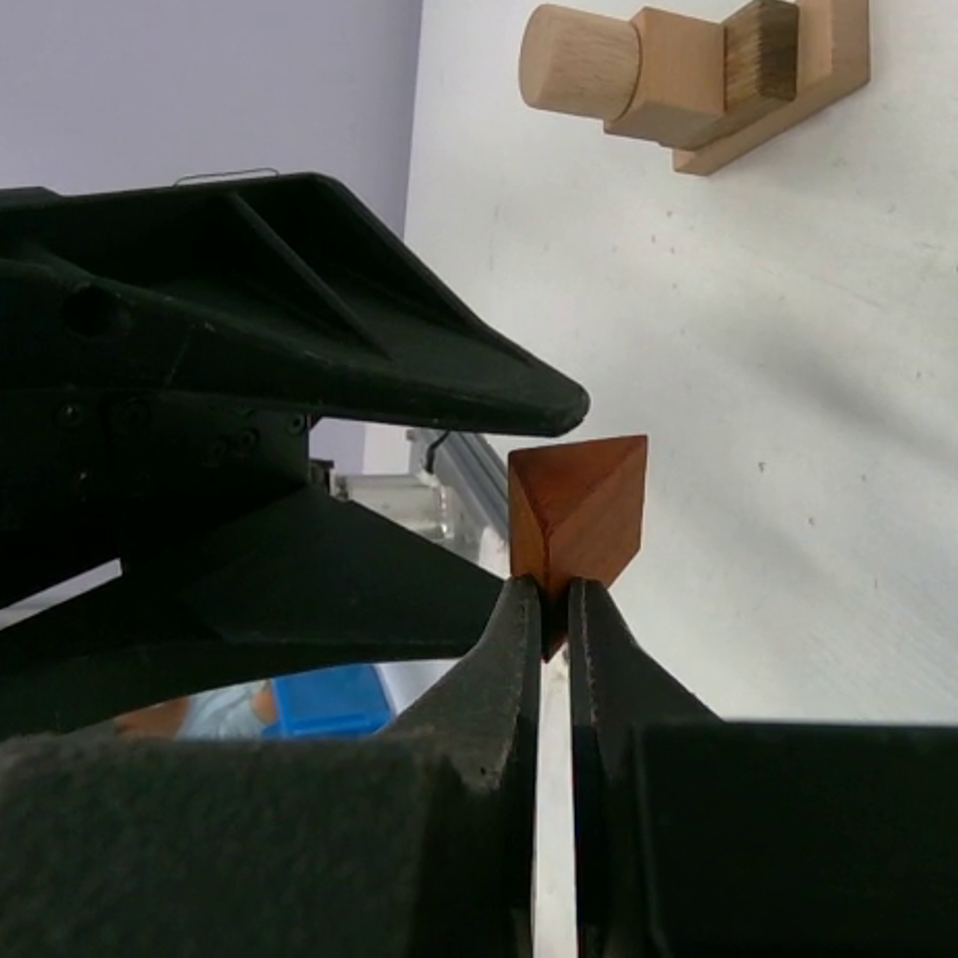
Question: gripper aperture needed for the pale cylinder? In m, please. Number only.
Answer: 0.037

Question: depth of the pale cylinder
In m, please. Number only.
Answer: 0.241

